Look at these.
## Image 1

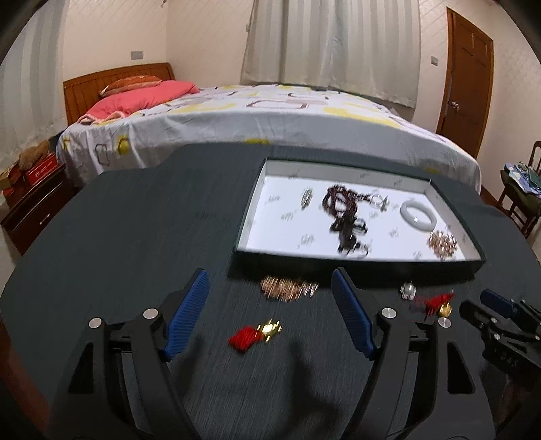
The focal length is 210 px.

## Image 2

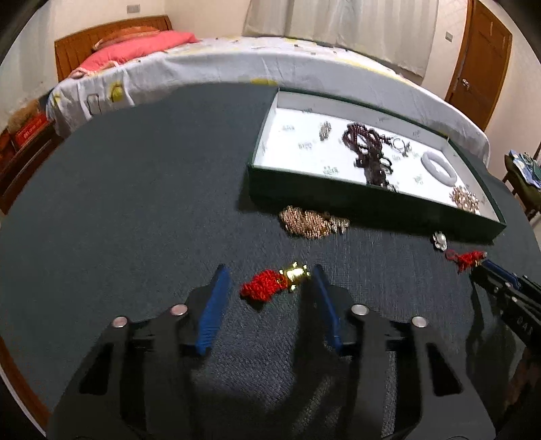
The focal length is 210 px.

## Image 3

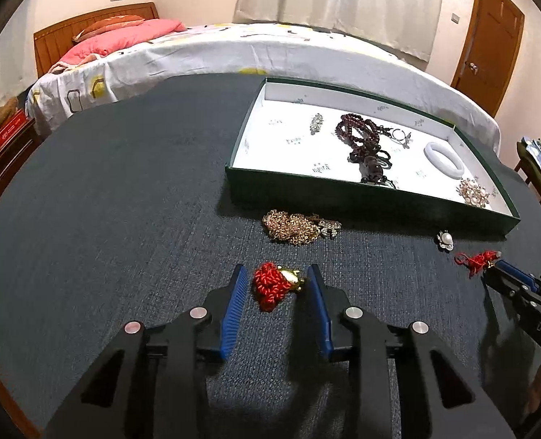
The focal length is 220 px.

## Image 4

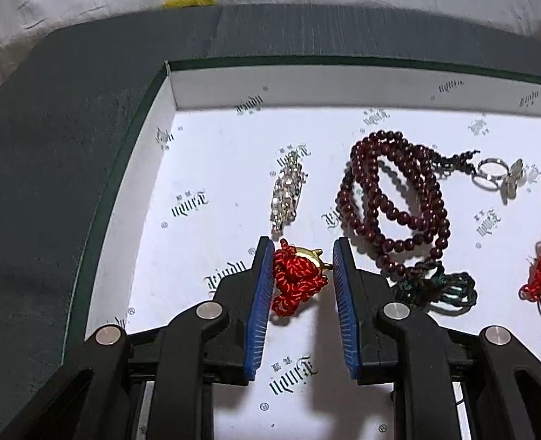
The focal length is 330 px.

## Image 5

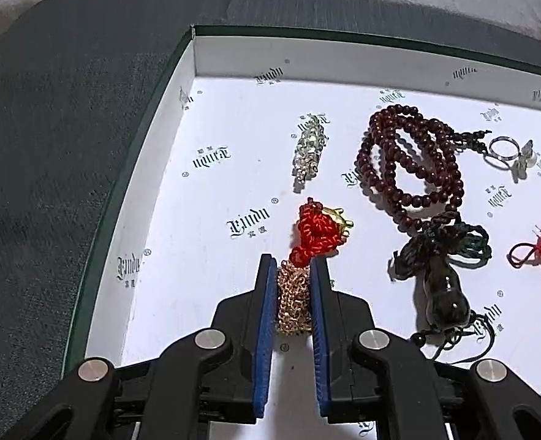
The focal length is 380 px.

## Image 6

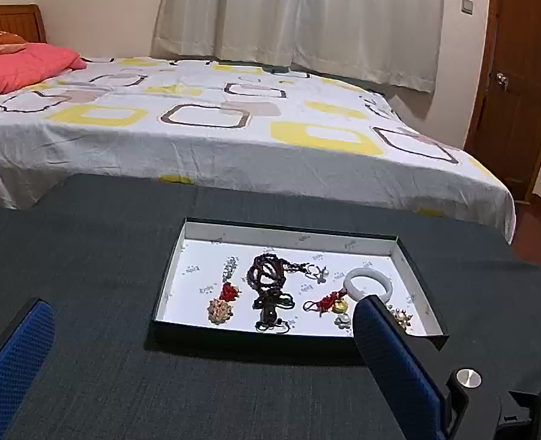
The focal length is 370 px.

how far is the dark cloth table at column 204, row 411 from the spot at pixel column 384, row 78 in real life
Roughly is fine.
204 cm

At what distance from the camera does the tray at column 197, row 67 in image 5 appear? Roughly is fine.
21 cm

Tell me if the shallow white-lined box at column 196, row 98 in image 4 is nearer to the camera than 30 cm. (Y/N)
Y

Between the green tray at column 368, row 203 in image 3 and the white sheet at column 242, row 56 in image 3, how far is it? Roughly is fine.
51 cm

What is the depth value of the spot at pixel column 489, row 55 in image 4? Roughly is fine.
26 cm

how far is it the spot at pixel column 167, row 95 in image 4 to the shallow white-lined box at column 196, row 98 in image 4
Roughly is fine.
2 cm

